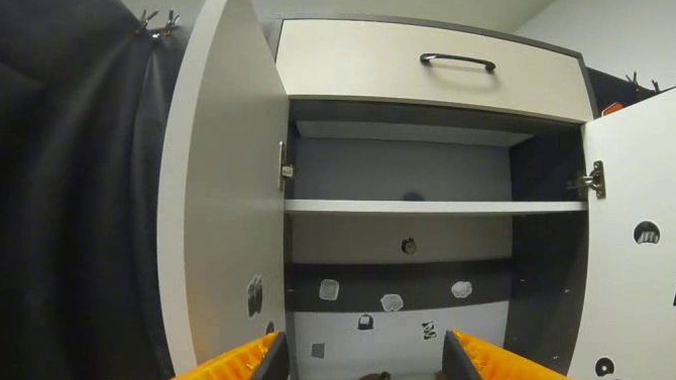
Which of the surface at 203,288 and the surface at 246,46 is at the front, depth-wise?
the surface at 203,288
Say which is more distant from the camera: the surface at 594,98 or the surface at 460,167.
the surface at 460,167
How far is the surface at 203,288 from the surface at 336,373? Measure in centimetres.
around 61.4 cm
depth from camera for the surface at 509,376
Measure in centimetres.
around 9.0 cm
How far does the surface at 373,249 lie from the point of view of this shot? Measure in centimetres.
around 64.9 cm
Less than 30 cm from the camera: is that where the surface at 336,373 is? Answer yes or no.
no
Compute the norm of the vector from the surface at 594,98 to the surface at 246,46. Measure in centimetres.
around 55.0 cm
